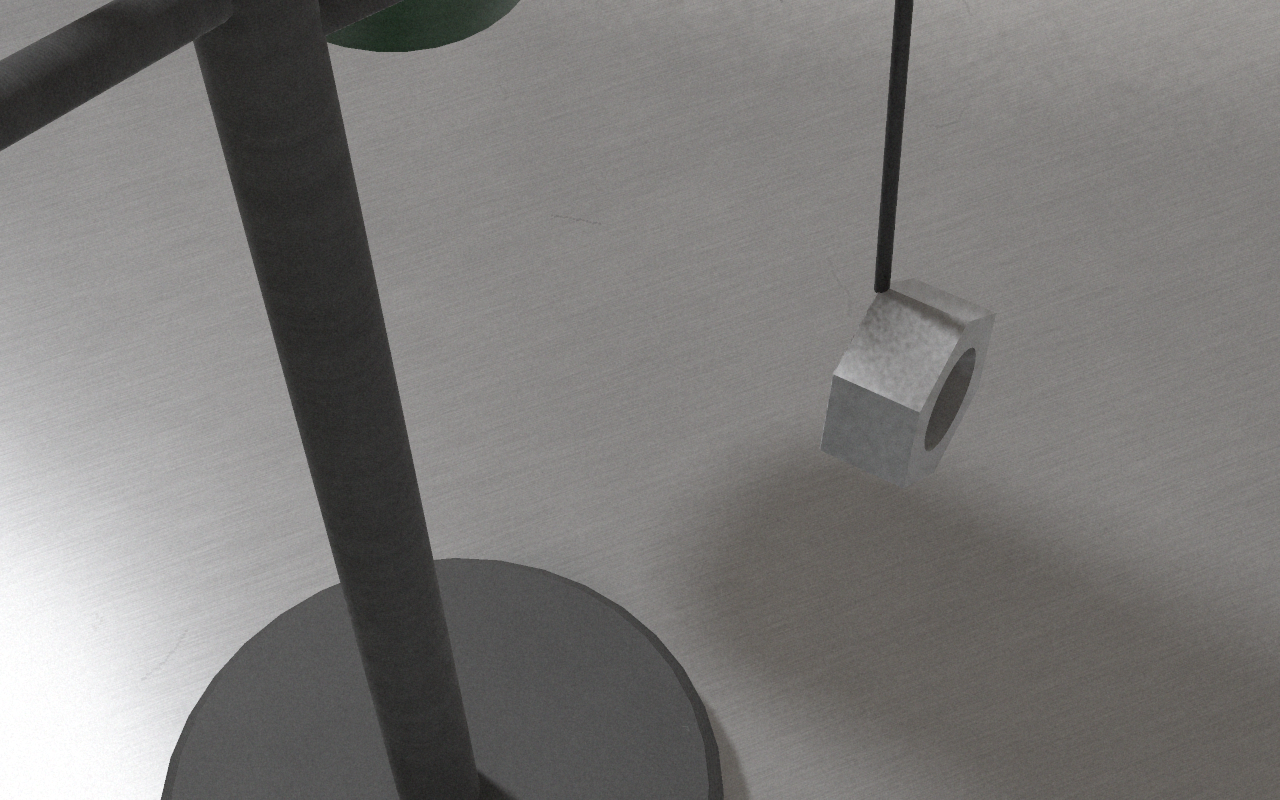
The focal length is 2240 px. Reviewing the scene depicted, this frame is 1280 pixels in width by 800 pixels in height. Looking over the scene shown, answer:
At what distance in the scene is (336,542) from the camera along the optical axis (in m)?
0.377

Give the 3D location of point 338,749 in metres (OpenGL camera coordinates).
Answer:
(-0.063, -0.073, -0.470)

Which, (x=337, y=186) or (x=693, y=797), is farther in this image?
(x=693, y=797)

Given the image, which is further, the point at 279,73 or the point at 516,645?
the point at 516,645

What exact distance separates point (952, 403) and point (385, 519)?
0.359 ft

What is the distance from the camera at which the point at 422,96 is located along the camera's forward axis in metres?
0.602

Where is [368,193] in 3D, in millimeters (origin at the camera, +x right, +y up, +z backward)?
(-71, 54, -582)

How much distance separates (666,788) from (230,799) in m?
0.090

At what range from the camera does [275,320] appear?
12.97 inches

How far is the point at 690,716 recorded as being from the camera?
472 mm

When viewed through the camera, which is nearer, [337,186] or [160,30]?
[160,30]

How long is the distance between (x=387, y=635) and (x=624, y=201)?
0.207 meters

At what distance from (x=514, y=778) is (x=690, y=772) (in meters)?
0.037

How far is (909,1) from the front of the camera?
0.338m

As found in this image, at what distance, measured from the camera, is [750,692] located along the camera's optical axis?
1.609 feet

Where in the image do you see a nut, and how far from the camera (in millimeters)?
[906, 381], 386 millimeters

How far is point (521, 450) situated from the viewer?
0.531 m

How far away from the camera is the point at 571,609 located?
488mm
